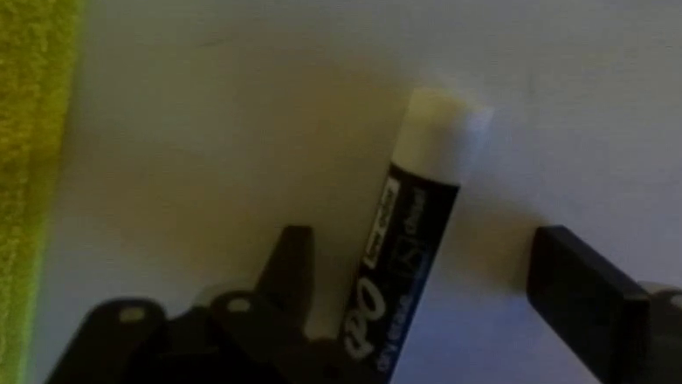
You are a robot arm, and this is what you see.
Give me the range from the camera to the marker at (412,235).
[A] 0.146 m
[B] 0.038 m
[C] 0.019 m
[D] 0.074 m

[A]

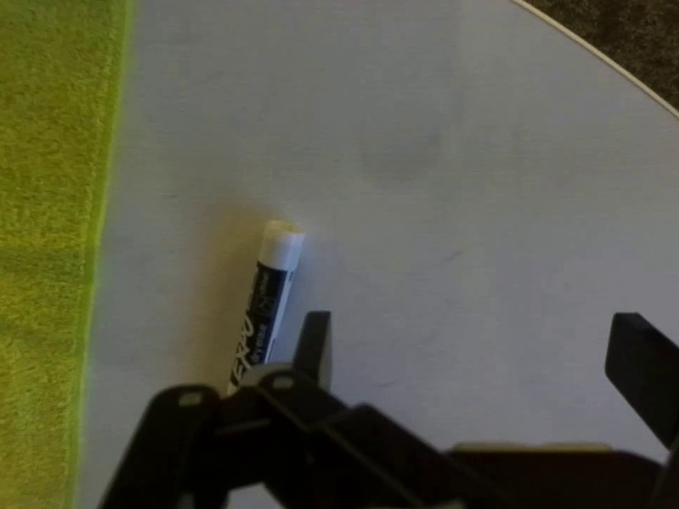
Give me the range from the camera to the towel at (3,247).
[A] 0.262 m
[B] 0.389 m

[A]

